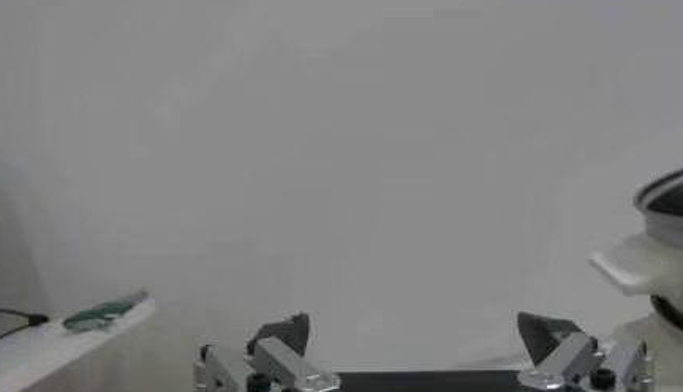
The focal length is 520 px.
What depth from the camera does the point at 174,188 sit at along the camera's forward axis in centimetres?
72.0

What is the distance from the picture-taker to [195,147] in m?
0.71

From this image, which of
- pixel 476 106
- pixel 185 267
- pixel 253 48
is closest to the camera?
pixel 476 106

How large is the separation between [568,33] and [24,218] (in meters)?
0.77

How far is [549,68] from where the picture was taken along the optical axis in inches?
23.92

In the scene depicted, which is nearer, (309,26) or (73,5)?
(309,26)

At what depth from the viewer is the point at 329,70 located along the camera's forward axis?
663 mm

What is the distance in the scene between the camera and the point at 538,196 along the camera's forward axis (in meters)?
0.62

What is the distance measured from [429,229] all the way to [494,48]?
238 millimetres

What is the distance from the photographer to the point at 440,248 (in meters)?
0.66

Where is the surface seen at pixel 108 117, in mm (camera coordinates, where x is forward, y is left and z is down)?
(730, 312, -105)

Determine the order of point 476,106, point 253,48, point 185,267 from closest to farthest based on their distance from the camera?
point 476,106 → point 253,48 → point 185,267

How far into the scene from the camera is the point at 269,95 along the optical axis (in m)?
0.68

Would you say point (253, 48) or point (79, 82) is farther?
point (79, 82)

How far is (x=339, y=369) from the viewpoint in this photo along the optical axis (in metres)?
0.70

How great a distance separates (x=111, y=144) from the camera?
0.73 m

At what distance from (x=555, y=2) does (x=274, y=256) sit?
475mm

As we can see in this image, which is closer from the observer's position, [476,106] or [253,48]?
[476,106]

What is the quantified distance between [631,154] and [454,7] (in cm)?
27.9

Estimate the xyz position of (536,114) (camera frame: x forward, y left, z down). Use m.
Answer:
(0.616, -0.239, -0.099)

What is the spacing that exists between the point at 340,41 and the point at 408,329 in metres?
0.38

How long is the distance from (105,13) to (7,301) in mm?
433

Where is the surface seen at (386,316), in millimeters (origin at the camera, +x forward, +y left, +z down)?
(678, -60, 158)
